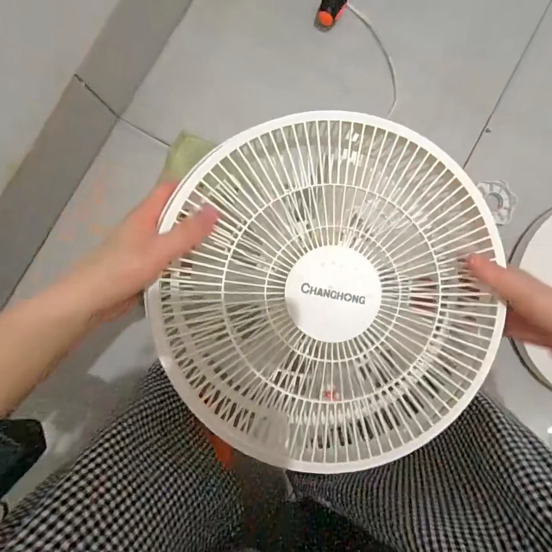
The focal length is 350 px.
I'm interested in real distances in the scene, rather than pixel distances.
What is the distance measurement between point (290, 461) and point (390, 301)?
0.158m

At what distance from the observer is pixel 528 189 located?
628 millimetres

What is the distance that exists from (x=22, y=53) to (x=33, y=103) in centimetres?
4.5

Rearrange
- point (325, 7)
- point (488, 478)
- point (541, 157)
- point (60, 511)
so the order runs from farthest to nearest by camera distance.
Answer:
1. point (541, 157)
2. point (325, 7)
3. point (488, 478)
4. point (60, 511)

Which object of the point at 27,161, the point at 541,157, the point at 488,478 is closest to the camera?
the point at 488,478

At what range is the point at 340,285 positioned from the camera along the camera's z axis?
28.4 cm

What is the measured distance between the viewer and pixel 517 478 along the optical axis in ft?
0.821

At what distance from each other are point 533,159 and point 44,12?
0.772 meters

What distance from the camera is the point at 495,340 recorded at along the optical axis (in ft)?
0.951

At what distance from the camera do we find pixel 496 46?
0.486 m

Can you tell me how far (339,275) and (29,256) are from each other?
16.21 inches

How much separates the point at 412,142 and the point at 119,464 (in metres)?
0.344

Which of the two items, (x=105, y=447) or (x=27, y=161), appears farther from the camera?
(x=27, y=161)

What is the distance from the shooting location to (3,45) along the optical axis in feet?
1.089

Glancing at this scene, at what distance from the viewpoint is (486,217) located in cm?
28.1

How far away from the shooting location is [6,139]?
361 millimetres

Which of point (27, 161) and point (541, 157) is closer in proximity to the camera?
point (27, 161)

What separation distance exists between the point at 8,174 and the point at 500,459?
0.526 meters

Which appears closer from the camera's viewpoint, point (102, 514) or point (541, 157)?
point (102, 514)

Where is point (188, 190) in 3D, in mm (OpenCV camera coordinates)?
(-69, -72, 294)

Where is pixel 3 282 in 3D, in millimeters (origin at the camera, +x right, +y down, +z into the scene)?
(-314, 4, 448)

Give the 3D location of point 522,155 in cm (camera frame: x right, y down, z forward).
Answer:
(48.2, -23.5, 62.2)

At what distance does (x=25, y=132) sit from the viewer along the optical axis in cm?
37.7
